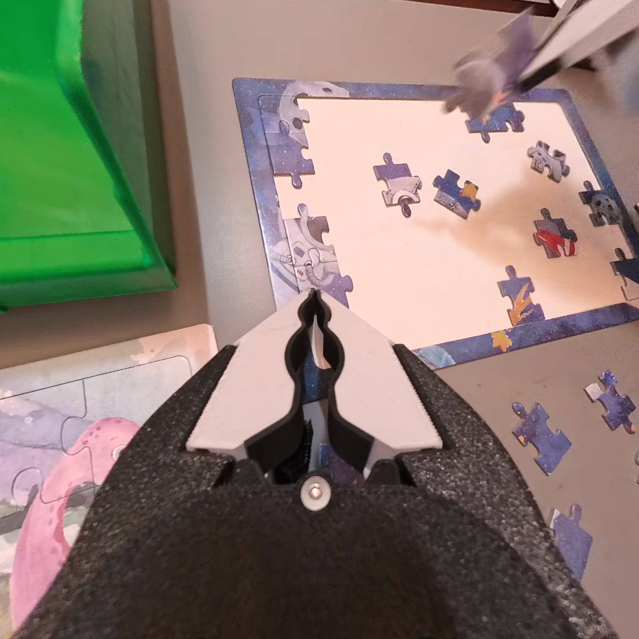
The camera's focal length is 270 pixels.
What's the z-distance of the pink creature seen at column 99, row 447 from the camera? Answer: 12.0 cm
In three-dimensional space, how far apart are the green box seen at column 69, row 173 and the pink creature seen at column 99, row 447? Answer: 14.3 cm
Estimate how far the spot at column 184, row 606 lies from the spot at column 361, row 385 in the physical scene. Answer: 5.7 cm
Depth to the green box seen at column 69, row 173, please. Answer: 14.5 cm
